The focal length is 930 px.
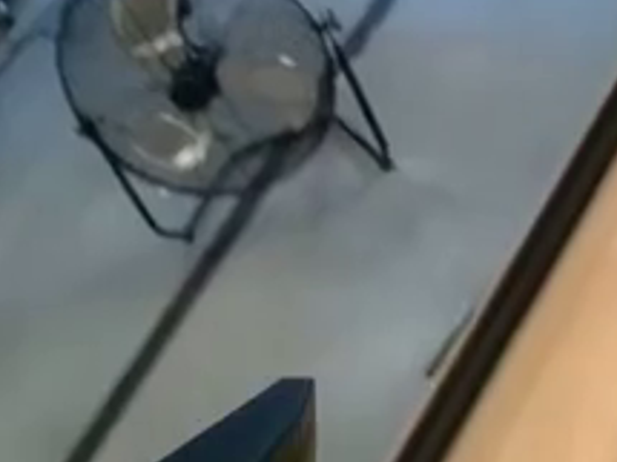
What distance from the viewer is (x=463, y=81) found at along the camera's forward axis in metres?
1.98

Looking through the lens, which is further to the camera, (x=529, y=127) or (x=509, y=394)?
(x=529, y=127)

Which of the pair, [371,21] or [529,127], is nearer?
[529,127]

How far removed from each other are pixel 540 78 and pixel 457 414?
141.8 centimetres

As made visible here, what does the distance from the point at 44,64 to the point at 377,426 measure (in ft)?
6.04

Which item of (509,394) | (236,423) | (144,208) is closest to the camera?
(236,423)

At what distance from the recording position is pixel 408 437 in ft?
1.85

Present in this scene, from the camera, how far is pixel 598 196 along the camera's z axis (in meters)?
0.61

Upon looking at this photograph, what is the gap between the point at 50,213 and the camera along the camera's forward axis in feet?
8.21

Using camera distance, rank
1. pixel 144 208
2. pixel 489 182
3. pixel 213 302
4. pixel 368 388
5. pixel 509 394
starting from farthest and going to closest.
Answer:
pixel 144 208, pixel 213 302, pixel 489 182, pixel 368 388, pixel 509 394

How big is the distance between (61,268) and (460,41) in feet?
3.64

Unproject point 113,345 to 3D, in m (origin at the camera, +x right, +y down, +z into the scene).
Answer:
(-0.424, 0.255, 2.092)

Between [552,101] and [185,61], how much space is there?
72.6 cm

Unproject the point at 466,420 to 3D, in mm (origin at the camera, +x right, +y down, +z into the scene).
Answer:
(99, 118, 570)

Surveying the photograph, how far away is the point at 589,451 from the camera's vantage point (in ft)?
1.70

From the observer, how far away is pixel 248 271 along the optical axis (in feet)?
6.57

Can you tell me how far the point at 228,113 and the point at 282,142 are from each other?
0.12 m

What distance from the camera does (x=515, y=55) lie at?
193.9 centimetres

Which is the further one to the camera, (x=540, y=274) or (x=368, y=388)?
(x=368, y=388)

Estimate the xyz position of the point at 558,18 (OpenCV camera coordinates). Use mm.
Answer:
(531, -448, 1938)

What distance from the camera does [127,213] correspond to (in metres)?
2.33

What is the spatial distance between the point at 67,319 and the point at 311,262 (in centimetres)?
65.6

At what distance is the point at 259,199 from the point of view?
210.3cm
